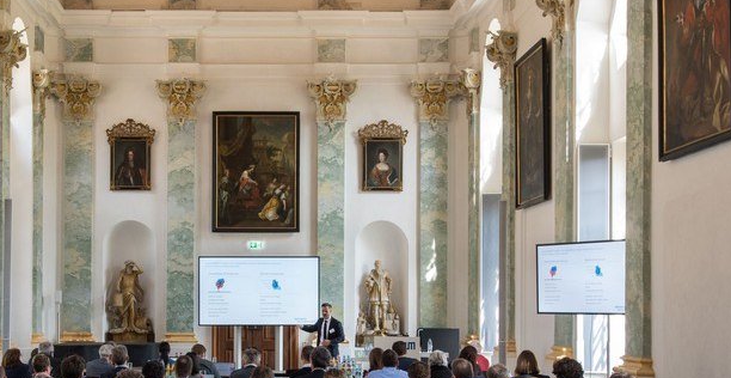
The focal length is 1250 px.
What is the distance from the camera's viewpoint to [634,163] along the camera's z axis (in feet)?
47.4

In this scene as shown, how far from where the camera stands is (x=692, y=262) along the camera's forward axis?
42.5 feet

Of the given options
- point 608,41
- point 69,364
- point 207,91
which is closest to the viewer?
point 69,364

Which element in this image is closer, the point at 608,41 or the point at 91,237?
the point at 608,41

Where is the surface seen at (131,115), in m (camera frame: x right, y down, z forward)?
(-4.93, -1.55, 26.01)

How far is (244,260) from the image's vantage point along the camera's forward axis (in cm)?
2240

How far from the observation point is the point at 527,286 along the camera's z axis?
20.5 m

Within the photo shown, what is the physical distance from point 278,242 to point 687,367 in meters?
14.1

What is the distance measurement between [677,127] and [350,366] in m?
7.28

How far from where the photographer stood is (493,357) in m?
23.5

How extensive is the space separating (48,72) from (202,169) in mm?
4093

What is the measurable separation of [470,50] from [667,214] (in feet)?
39.8

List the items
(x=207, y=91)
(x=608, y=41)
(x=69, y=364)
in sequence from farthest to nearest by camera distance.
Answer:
(x=207, y=91) → (x=608, y=41) → (x=69, y=364)

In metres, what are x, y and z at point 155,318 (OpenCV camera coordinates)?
(-4.41, 2.73, 25.95)

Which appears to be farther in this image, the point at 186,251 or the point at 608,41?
the point at 186,251

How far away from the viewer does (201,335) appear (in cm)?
2599

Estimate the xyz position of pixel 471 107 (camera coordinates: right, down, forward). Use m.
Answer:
(2.05, -1.60, 24.78)

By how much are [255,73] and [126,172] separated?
135 inches

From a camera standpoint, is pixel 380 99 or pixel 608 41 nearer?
pixel 608 41

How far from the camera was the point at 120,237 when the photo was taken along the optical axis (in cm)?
2643

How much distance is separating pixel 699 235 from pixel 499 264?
1090 centimetres

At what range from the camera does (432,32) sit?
87.2 feet

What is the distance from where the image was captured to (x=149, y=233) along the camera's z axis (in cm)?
2624
